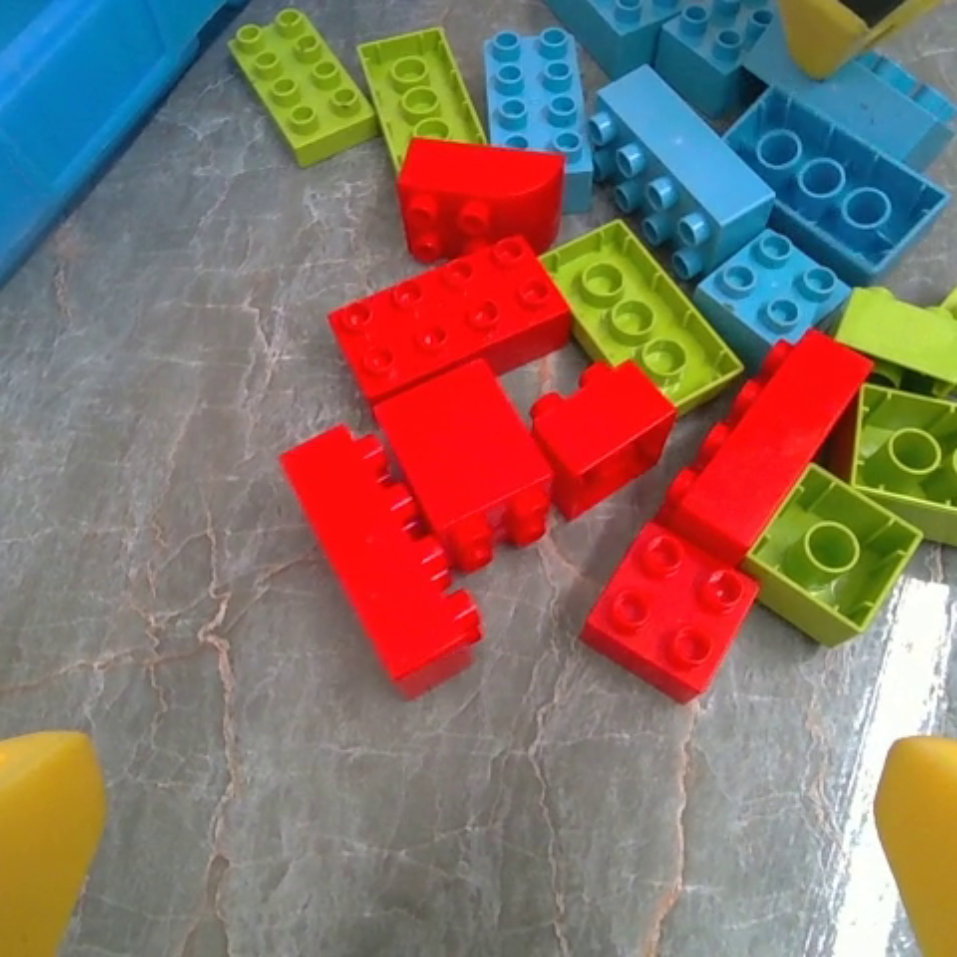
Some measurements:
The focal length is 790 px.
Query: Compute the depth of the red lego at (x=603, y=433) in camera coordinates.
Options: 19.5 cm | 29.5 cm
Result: 19.5 cm
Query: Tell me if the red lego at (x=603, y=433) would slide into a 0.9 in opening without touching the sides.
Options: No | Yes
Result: No
